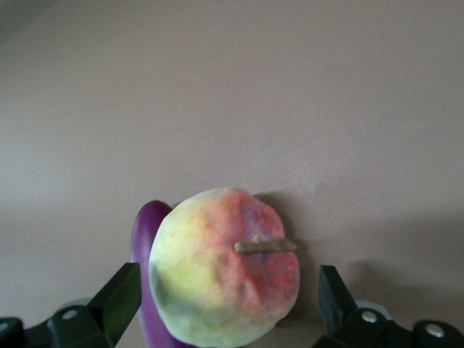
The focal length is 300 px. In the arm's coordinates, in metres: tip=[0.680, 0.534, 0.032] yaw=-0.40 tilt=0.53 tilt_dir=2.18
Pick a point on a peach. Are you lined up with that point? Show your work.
Peach: at (220, 296)
Spot straight below the gripper: (232, 271)
Offset right in the picture ≈ 0.014 m (measured in the arm's xy plane; from this camera angle, the point appears left of the landing spot)
Offset up in the picture ≈ -0.002 m
Picture right, in the arm's axes = (cos(yaw), sin(yaw)) = (cos(-0.40), sin(-0.40)) = (0.921, -0.389)
Picture up, in the arm's axes = (-sin(yaw), cos(yaw)) = (0.389, 0.921)
Move = offset right × picture right + offset up × picture up = 0.014 × (0.921, -0.389) + (-0.002) × (0.389, 0.921) = (0.012, -0.007) m
Target = tip + move = (0.680, 0.534) + (0.012, -0.007) = (0.692, 0.527) m
Length of the move = √(0.012² + (-0.007)²) = 0.014 m
Lined up (within 0.02 m)? 0.014 < 0.02, so yes
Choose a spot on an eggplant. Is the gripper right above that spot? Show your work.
Eggplant: at (154, 211)
Spot straight below the gripper: (232, 271)
Offset right in the picture ≈ -0.057 m
Offset up in the picture ≈ 0.033 m
Picture right, in the arm's axes = (cos(yaw), sin(yaw)) = (cos(-0.40), sin(-0.40)) = (0.921, -0.389)
Picture up, in the arm's axes = (-sin(yaw), cos(yaw)) = (0.389, 0.921)
Move = offset right × picture right + offset up × picture up = -0.057 × (0.921, -0.389) + 0.033 × (0.389, 0.921) = (-0.040, 0.053) m
Target = tip + move = (0.680, 0.534) + (-0.040, 0.053) = (0.640, 0.587) m
Length of the move = √((-0.040)² + 0.053²) = 0.066 m
Lined up (within 0.02 m)? 0.066 ≥ 0.02, so no
